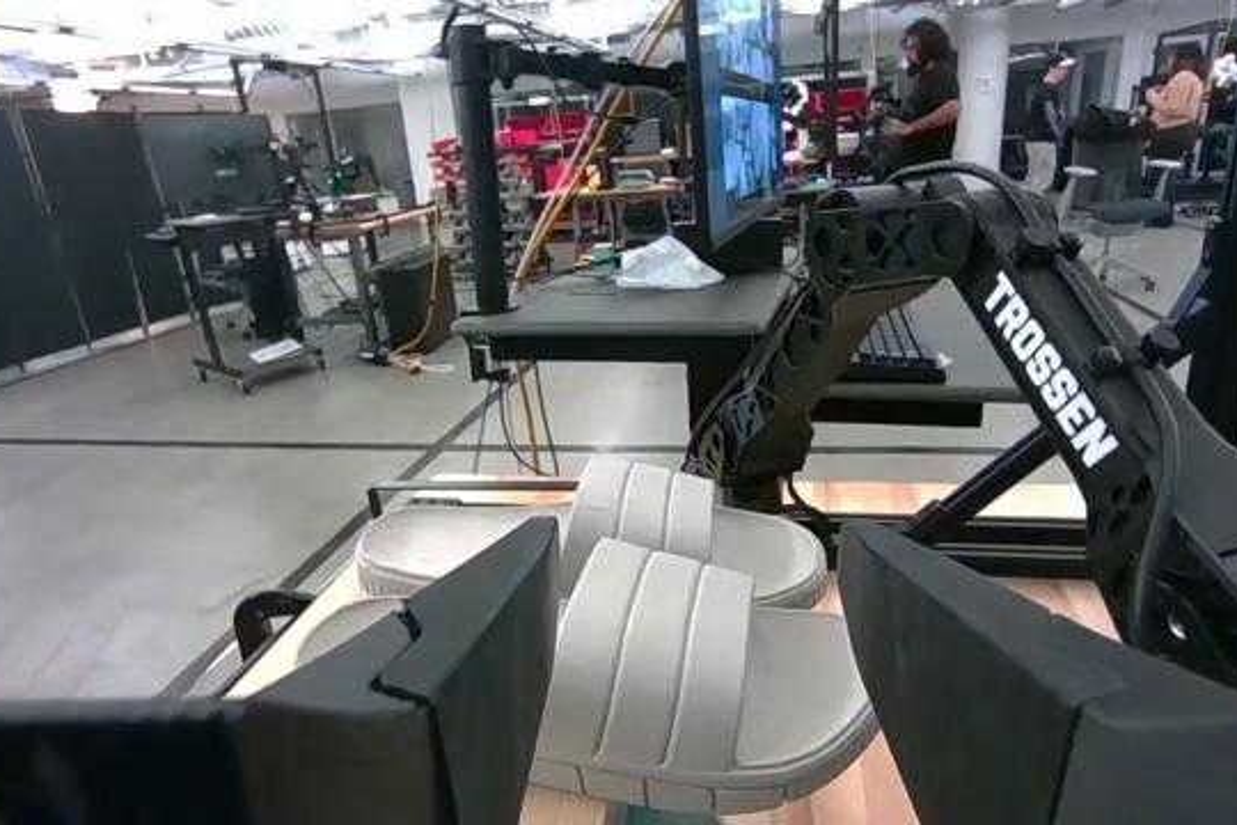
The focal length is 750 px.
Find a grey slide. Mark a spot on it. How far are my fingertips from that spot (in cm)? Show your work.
Where the fingertips would meet: pixel (703, 549), depth ≈ 11.0 cm
Grey slide: pixel (644, 505), depth ≈ 37.5 cm
Forward = object depth − fingertip depth = 37.5 − 11.0 = 26.5 cm
Right of the fingertips ≈ -0.5 cm
Down from the fingertips ≈ 2.4 cm
Total distance = √(forward² + right² + down²) = √(26.5² + (-0.5)² + 2.4²) = 26.6 cm
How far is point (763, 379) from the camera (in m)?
0.55
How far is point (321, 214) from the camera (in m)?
4.53
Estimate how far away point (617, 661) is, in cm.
27.5
